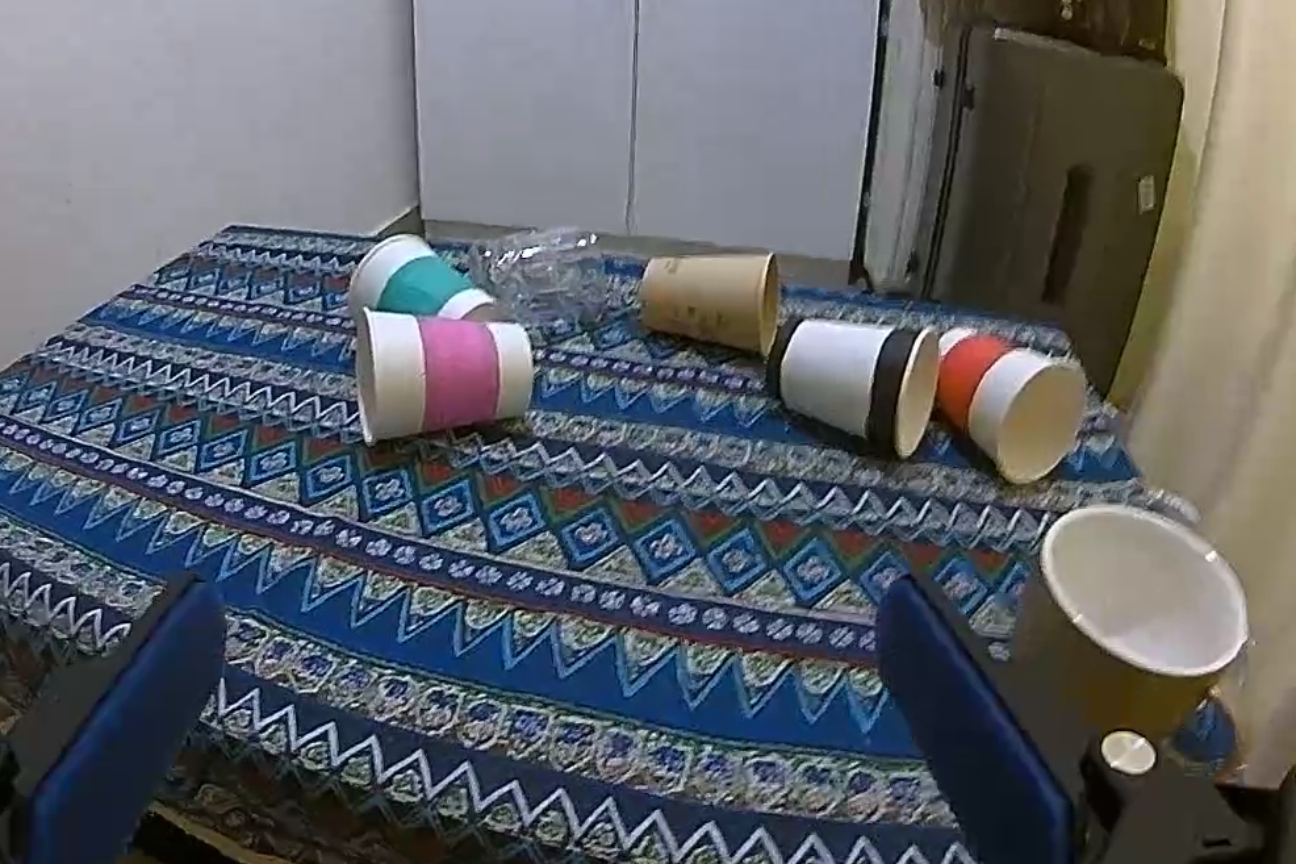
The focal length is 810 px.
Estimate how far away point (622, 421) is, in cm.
47.6
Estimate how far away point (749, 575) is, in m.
0.360
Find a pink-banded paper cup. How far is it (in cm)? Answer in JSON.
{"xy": [425, 375], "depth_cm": 42.7}
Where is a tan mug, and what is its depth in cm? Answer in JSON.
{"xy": [1133, 613], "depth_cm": 25.9}
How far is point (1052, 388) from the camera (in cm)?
38.8
